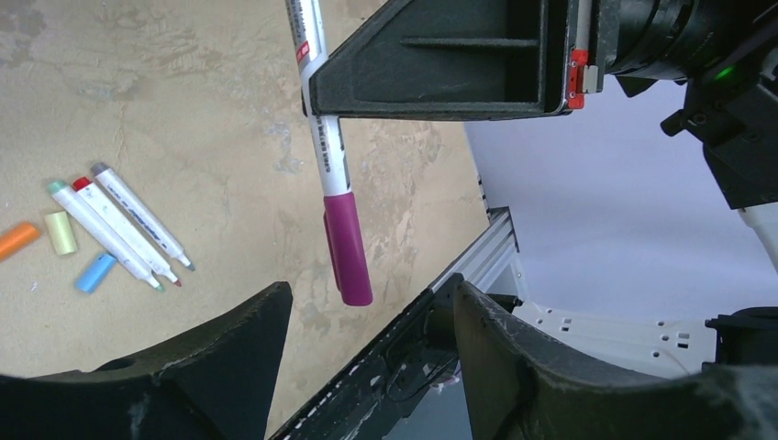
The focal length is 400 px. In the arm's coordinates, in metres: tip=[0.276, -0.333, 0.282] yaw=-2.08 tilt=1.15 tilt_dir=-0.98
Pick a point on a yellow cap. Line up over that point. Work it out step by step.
Yellow cap: at (58, 224)
Going straight down, the gripper lands at: (159, 274)
Gap right in the image ≈ -0.068 m
Gap up in the image ≈ 0.036 m
Image right, in the arm's axes = (cos(yaw), sin(yaw)) = (cos(-2.08), sin(-2.08)) = (-0.487, -0.873)
Image up, in the arm's axes = (-sin(yaw), cos(yaw)) = (0.873, -0.487)
Move = gap right × image right + gap up × image up = -0.068 × (-0.487, -0.873) + 0.036 × (0.873, -0.487) = (0.065, 0.042) m
Goal = tip + move = (0.276, -0.333) + (0.065, 0.042) = (0.341, -0.291) m
Length of the move = √(0.065² + 0.042²) = 0.077 m
Lined up already (within 0.02 m)? 0.077 ≥ 0.02, so no
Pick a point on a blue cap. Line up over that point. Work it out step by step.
Blue cap: at (98, 269)
Going straight down, the gripper lands at: (159, 274)
Gap right in the image ≈ -0.042 m
Gap up in the image ≈ 0.003 m
Image right, in the arm's axes = (cos(yaw), sin(yaw)) = (cos(-2.08), sin(-2.08)) = (-0.487, -0.873)
Image up, in the arm's axes = (-sin(yaw), cos(yaw)) = (0.873, -0.487)
Move = gap right × image right + gap up × image up = -0.042 × (-0.487, -0.873) + 0.003 × (0.873, -0.487) = (0.023, 0.035) m
Goal = tip + move = (0.276, -0.333) + (0.023, 0.035) = (0.299, -0.298) m
Length of the move = √(0.023² + 0.035²) = 0.042 m
Lined up already (within 0.02 m)? 0.042 ≥ 0.02, so no
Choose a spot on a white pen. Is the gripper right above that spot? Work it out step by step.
White pen: at (87, 190)
Going straight down, the gripper lands at: (159, 274)
Gap right in the image ≈ -0.054 m
Gap up in the image ≈ 0.062 m
Image right, in the arm's axes = (cos(yaw), sin(yaw)) = (cos(-2.08), sin(-2.08)) = (-0.487, -0.873)
Image up, in the arm's axes = (-sin(yaw), cos(yaw)) = (0.873, -0.487)
Move = gap right × image right + gap up × image up = -0.054 × (-0.487, -0.873) + 0.062 × (0.873, -0.487) = (0.080, 0.017) m
Goal = tip + move = (0.276, -0.333) + (0.080, 0.017) = (0.356, -0.316) m
Length of the move = √(0.080² + 0.017²) = 0.082 m
Lined up (within 0.02 m)? 0.082 ≥ 0.02, so no
